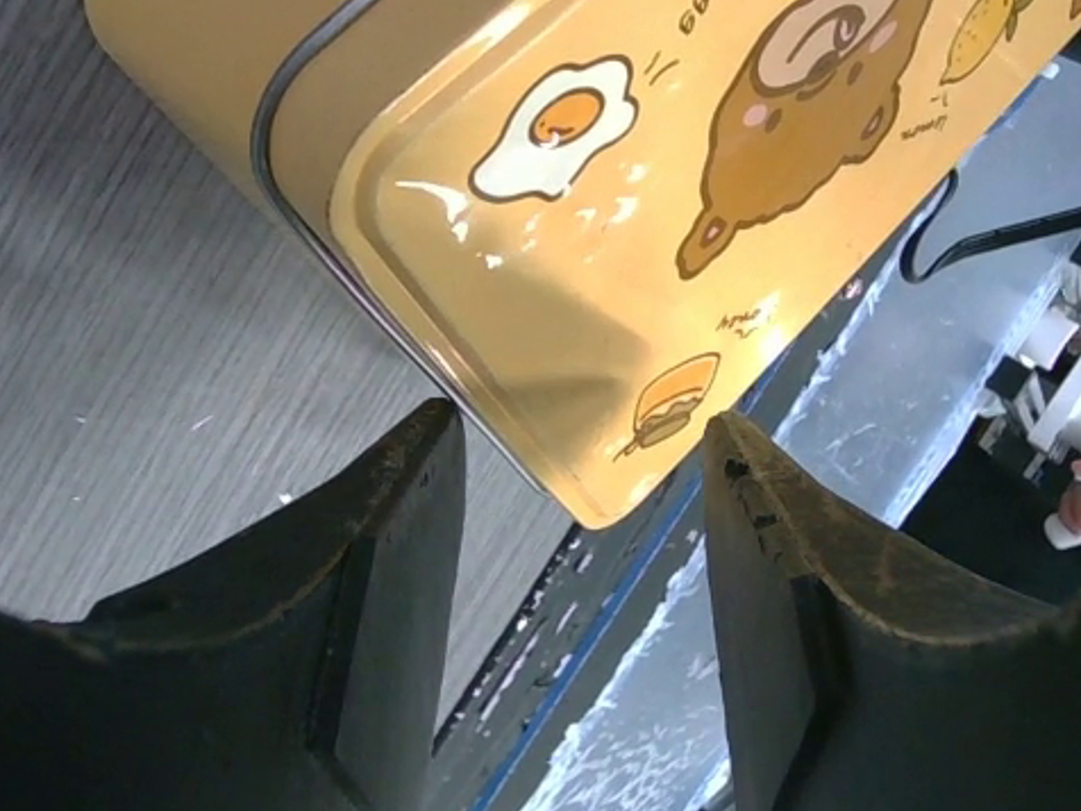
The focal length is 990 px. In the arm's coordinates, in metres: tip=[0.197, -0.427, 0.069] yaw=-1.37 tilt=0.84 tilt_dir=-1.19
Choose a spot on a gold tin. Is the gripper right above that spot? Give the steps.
Gold tin: at (618, 3)
Going straight down, the gripper lands at: (578, 412)
Error right in the picture ≈ -0.002 m
Error up in the picture ≈ 0.070 m
Picture right, in the arm's axes = (cos(yaw), sin(yaw)) = (cos(-1.37), sin(-1.37)) = (0.199, -0.980)
Picture up, in the arm's axes = (-sin(yaw), cos(yaw)) = (0.980, 0.199)
Move = error right × picture right + error up × picture up = -0.002 × (0.199, -0.980) + 0.070 × (0.980, 0.199) = (0.068, 0.016) m
Goal = tip + move = (0.197, -0.427) + (0.068, 0.016) = (0.265, -0.411) m
Distance to move = √(0.068² + 0.016²) = 0.070 m
Lined up (within 0.02 m)? 0.070 ≥ 0.02, so no
